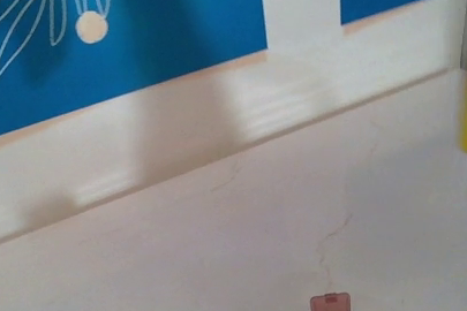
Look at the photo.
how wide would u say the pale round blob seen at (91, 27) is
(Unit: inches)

That'd be about 1.3 inches.

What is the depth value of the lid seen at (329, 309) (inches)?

12.6 inches or so.

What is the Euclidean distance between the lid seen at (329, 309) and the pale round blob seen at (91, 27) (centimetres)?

They're about 40.6 centimetres apart.

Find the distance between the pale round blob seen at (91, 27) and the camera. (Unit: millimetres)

Around 527 millimetres.

